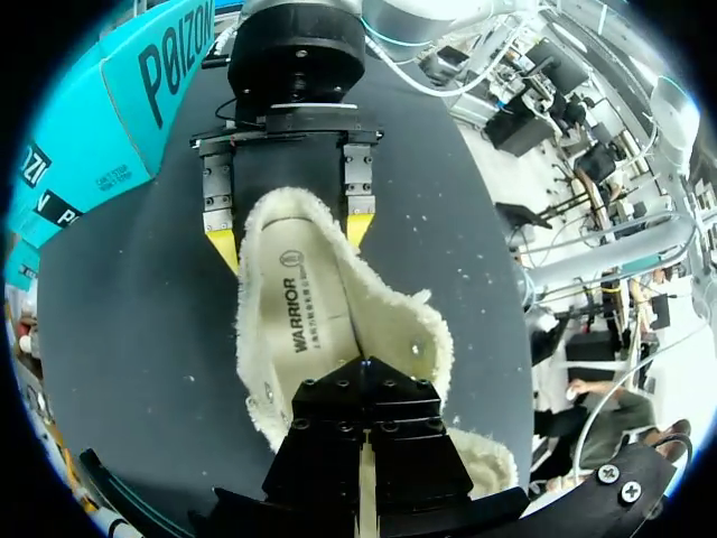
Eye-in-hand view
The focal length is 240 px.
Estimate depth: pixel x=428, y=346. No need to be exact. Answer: Pixel x=428, y=346 sits about 10 centimeters away.
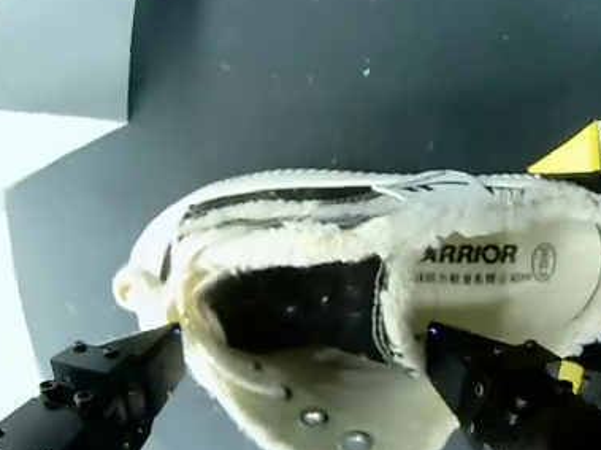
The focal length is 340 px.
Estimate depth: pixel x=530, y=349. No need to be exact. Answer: Pixel x=530, y=349 sits about 7 centimeters away.
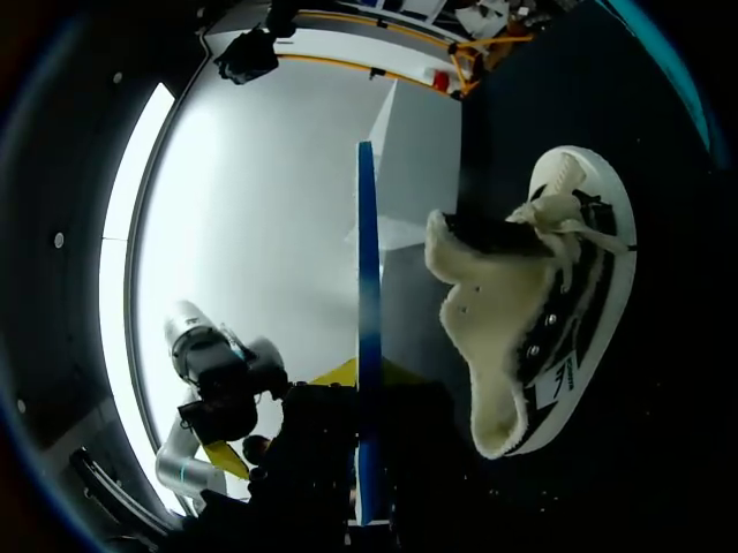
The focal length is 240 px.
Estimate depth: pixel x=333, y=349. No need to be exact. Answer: Pixel x=333, y=349 sits about 157 centimeters away.
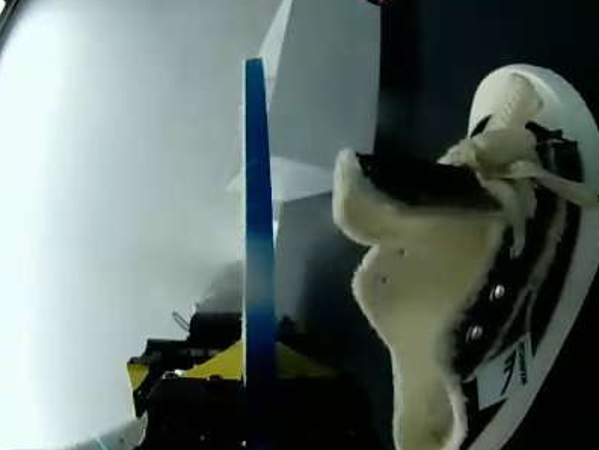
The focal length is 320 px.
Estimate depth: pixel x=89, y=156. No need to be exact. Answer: Pixel x=89, y=156 sits about 133 centimeters away.
